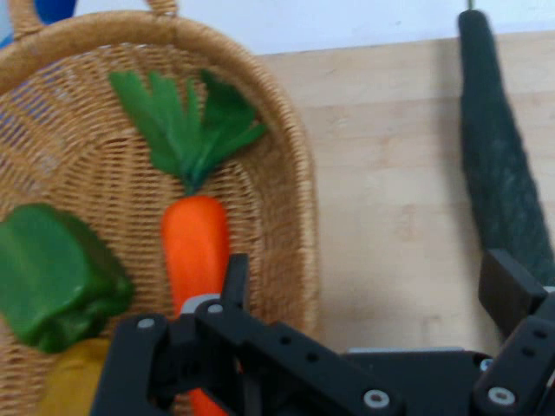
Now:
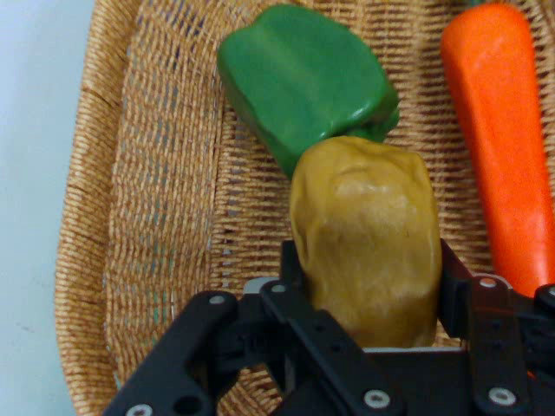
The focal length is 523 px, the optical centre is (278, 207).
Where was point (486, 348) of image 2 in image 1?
on the gripper
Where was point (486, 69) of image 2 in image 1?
[184, 252]
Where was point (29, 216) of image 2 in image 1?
out of view
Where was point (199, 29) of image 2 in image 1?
out of view
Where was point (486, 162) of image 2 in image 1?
hidden
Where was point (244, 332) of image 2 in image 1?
moved
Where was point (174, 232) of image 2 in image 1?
out of view
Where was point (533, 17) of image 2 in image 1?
[250, 192]
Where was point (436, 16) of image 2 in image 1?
[180, 192]
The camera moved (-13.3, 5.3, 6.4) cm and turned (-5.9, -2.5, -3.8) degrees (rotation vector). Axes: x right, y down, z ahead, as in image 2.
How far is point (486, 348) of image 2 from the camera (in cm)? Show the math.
Same point in image 1: it moves with the camera, so can't triangulate
Estimated depth ≈ 10.9 cm
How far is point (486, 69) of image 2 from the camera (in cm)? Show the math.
Same point in image 1: (184, 252)
Lens distortion: small
With the camera's turn undone = (184, 252) rotated by (5.9, 2.5, 3.8) degrees = (207, 192)
Parallax in x = 207 − 486 = -279 px
Pixels from centre = 207 − 278 = -71 px
Depth = (focal length × move right − pixels from centre × move ahead) ÷ parallax = (523 × (-13.3) − (-71) × 6.4) ÷ (-279) = (-6955.9 − (-454.4)) ÷ (-279) = -6501.5 ÷ (-279) = 23.3 cm
